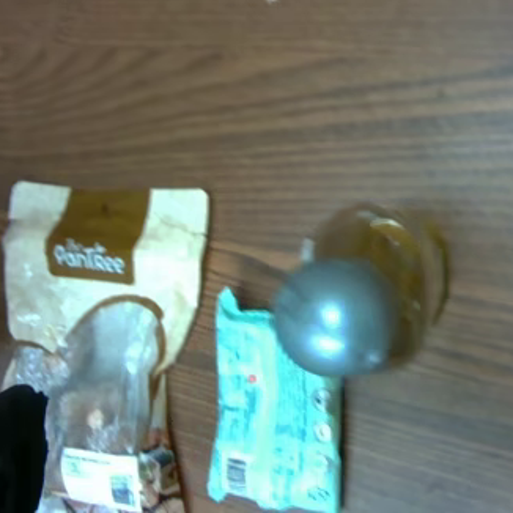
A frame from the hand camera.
What planar move lines the claw up with the Kleenex packet at pixel (276, 457), no forward motion in cm?
left: 2.2, down: 16.2
Is the Kleenex packet at pixel (276, 457) beyond where the jaws end up after a 6.7 cm advance along their pointing direction? Answer yes or no.
yes
